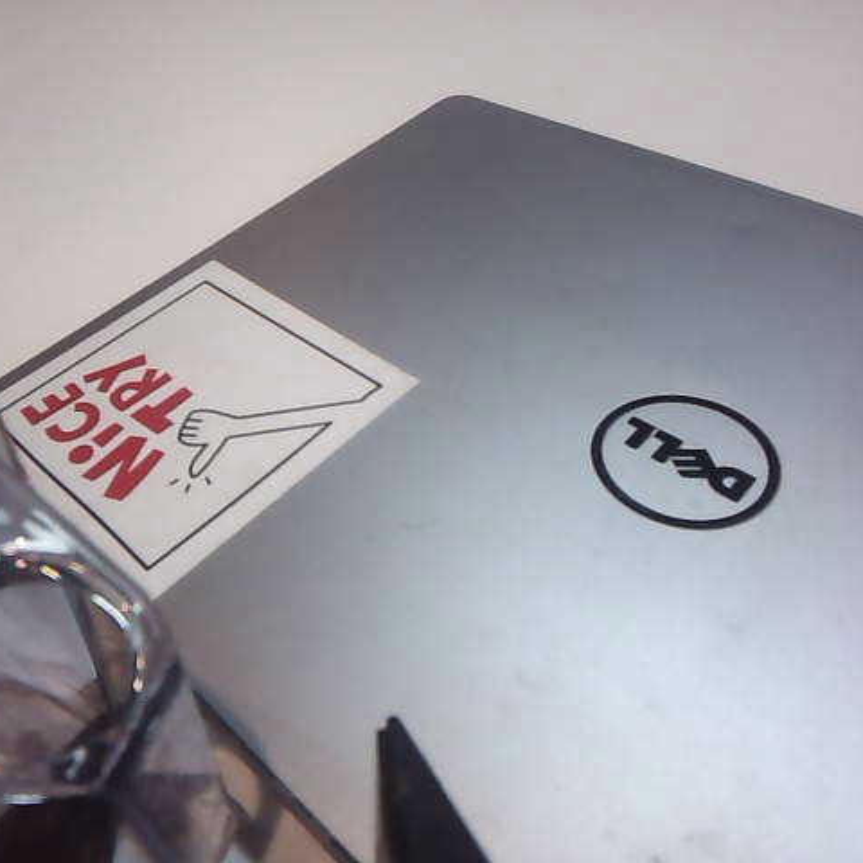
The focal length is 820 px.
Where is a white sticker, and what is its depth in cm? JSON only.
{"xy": [198, 405], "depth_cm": 22.1}
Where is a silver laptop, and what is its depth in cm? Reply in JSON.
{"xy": [597, 558], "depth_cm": 17.5}
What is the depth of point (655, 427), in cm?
19.6
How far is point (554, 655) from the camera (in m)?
0.161
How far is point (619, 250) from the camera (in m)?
0.243
